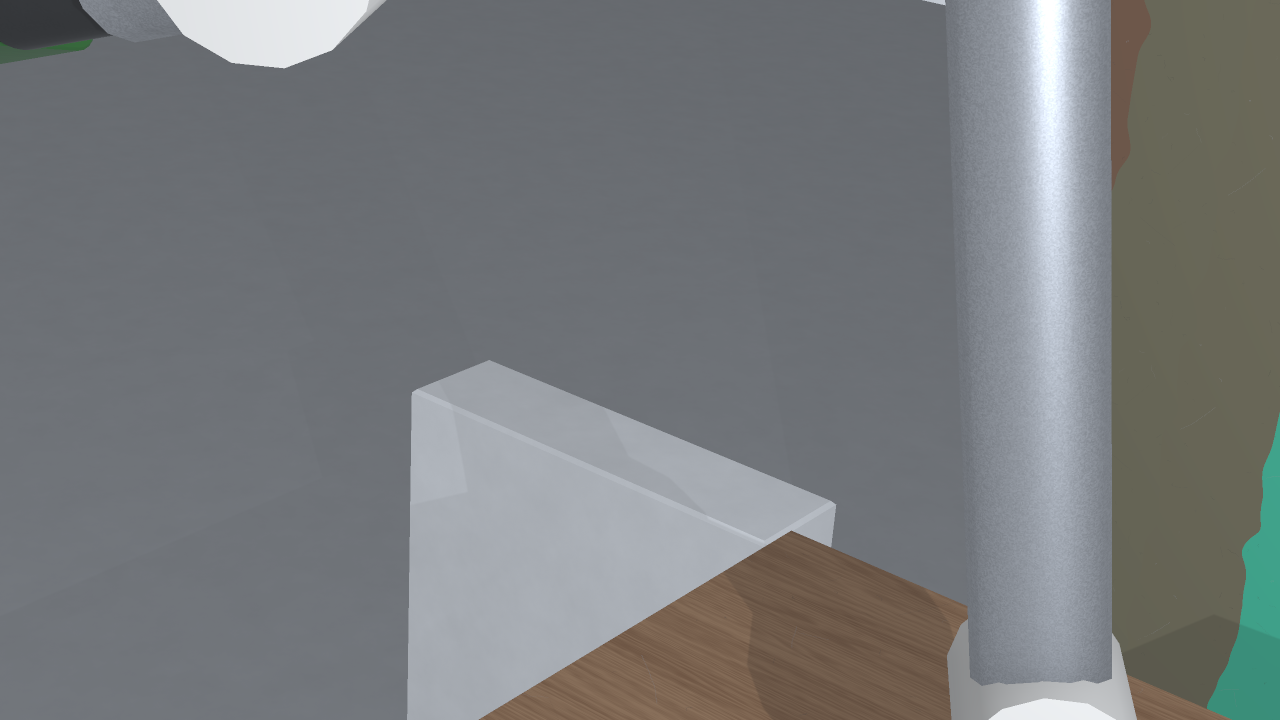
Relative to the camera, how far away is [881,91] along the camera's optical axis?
481.1 cm

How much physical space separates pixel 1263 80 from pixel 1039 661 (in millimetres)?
588

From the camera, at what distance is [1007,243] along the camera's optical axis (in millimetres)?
633

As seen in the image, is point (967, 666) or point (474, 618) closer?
point (967, 666)

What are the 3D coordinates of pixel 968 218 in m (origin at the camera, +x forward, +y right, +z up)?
(0.641, 0.114, 0.049)

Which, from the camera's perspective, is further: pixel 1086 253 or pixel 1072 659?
pixel 1072 659

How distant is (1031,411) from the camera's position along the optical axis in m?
0.654

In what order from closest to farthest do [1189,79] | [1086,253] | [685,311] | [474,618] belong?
[1086,253]
[1189,79]
[474,618]
[685,311]

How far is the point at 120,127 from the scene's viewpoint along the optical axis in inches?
162.49

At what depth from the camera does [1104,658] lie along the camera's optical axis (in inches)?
27.75

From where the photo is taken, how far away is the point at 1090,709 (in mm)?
686

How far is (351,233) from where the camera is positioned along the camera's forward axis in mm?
3605

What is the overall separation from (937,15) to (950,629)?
16.007 ft

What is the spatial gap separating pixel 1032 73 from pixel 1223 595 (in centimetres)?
75.8

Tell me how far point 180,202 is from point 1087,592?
3234mm

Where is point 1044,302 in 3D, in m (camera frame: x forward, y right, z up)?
(0.638, 0.140, 0.020)

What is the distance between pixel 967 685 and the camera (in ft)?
2.380

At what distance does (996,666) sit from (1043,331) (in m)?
0.142

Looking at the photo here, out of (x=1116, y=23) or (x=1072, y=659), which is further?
(x=1116, y=23)

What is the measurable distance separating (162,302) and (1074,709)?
9.000ft

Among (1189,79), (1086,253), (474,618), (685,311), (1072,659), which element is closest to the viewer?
(1086,253)

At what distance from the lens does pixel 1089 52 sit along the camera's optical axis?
608 mm

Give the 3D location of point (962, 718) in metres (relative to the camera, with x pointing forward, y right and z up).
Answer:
(0.715, 0.125, -0.139)
